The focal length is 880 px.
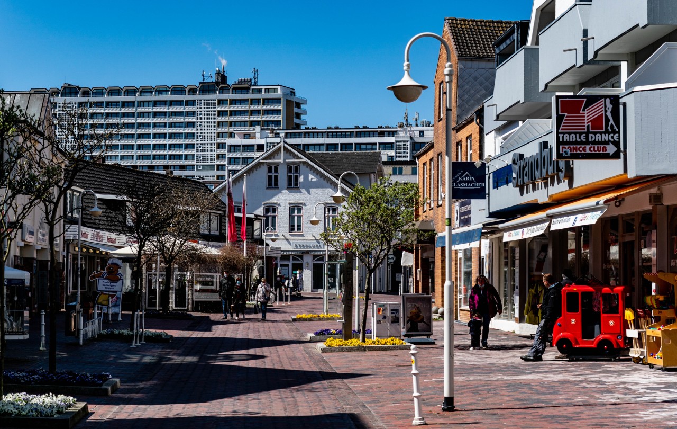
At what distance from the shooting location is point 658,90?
14.1 metres

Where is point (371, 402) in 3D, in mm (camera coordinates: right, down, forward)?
(455, 2633, 12289)

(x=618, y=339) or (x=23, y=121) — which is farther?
(x=618, y=339)

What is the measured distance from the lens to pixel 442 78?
3547cm

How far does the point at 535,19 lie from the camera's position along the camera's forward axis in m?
24.9

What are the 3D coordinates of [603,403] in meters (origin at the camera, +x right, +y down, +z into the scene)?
(3.38, 2.41, 11.18)

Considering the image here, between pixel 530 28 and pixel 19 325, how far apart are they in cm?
1618

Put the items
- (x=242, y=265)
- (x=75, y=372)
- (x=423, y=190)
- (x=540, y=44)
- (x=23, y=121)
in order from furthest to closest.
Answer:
(x=242, y=265) → (x=423, y=190) → (x=540, y=44) → (x=75, y=372) → (x=23, y=121)

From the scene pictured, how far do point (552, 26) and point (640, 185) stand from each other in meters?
6.52

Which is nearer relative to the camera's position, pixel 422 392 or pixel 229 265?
pixel 422 392

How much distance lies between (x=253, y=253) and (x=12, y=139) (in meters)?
41.4

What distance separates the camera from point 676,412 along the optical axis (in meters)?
10.2

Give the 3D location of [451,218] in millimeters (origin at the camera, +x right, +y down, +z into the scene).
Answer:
(1454, 51, 11305)

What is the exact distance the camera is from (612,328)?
16.8 meters

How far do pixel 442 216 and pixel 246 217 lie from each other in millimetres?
31858

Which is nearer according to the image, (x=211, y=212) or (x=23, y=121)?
(x=23, y=121)

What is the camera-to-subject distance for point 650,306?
15.8 metres

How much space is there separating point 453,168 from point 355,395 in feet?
12.1

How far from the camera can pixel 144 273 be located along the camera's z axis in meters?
39.2

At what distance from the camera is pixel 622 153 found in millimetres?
15141

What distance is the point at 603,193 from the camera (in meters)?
17.2

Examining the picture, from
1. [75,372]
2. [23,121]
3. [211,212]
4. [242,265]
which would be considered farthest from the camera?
[211,212]

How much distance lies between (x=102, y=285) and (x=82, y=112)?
866 cm
